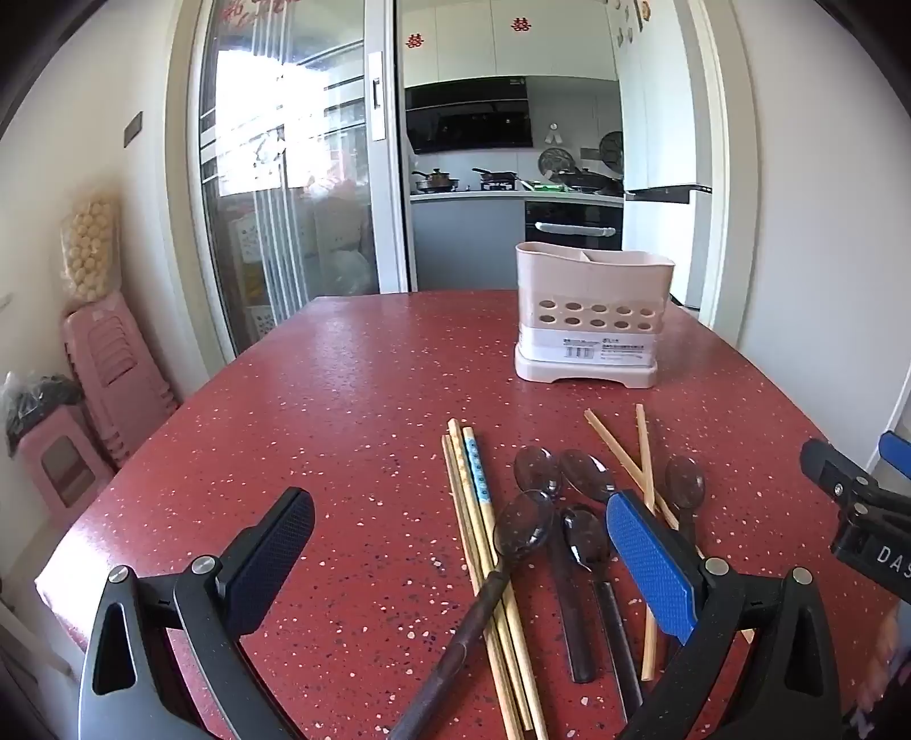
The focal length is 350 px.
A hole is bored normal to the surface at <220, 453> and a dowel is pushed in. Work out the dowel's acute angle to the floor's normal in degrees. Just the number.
0
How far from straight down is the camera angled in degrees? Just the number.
62
